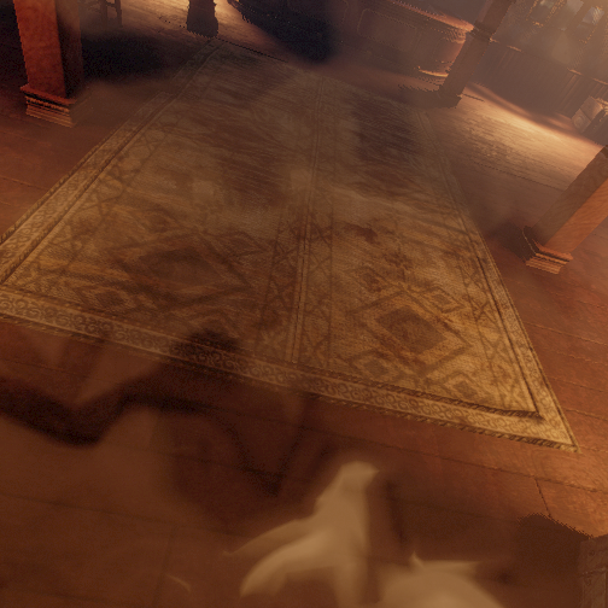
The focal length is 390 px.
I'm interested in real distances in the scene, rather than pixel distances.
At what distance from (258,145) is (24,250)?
2287 millimetres

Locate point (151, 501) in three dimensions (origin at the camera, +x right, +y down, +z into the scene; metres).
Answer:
(-0.59, 0.76, 1.52)

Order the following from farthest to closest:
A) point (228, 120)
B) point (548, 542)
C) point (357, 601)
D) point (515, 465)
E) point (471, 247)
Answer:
point (228, 120)
point (471, 247)
point (515, 465)
point (548, 542)
point (357, 601)

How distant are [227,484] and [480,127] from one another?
22.9 feet

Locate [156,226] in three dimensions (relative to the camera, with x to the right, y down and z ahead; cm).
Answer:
(-98, -52, 251)

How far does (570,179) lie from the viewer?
19.6 feet

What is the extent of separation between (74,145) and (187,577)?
9.66 feet

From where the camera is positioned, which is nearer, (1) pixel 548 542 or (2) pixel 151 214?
(1) pixel 548 542

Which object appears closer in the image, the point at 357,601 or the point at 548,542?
the point at 357,601

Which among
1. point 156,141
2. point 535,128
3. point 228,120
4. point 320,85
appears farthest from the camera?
point 535,128

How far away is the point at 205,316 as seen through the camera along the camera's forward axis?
2.15 meters

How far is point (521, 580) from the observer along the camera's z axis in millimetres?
1756

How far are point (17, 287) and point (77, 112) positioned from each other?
1.88 m

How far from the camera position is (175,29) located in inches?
211

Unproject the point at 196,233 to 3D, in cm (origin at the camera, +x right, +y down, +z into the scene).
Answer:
(-73, -48, 257)

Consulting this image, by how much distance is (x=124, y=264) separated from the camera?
222 centimetres

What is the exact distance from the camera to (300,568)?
1.53 metres

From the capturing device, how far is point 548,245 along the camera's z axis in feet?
11.7

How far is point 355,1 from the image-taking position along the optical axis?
268 inches

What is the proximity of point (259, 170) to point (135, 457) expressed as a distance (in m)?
2.54

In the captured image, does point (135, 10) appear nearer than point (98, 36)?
No

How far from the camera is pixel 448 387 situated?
2.34 metres

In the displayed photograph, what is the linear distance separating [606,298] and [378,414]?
119 inches
